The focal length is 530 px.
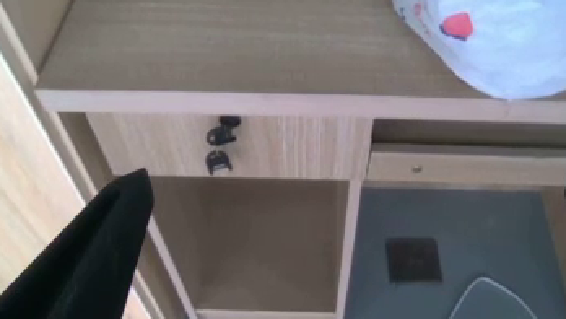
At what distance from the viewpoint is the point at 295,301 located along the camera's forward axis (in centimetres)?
96.4

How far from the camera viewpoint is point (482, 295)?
1101mm

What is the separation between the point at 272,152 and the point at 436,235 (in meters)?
0.74

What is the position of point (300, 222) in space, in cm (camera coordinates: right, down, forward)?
(3.4, 13.2, 107.4)

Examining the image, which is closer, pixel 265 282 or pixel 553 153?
pixel 553 153

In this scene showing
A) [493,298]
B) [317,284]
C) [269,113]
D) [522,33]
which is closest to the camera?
[522,33]

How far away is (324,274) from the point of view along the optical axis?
99.8 centimetres

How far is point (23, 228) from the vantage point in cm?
69.3

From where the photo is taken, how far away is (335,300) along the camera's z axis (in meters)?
0.95

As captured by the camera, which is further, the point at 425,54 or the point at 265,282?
the point at 265,282

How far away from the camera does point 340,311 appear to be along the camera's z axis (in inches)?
36.57

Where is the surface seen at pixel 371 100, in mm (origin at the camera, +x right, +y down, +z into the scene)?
(83, -54, 500)

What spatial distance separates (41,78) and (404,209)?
0.91 m

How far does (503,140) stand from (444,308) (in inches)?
23.90

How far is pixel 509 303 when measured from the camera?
1.09m

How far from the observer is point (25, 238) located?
0.71 meters

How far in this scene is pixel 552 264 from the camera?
114.6cm

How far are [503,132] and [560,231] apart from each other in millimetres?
688

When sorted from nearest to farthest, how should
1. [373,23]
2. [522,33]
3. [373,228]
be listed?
[522,33] → [373,23] → [373,228]

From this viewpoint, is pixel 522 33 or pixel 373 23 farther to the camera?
pixel 373 23

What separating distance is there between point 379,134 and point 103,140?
0.980 ft

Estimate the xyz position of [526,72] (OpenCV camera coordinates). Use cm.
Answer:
(20.9, -7.4, 45.5)

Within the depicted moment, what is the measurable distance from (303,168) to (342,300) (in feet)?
1.25
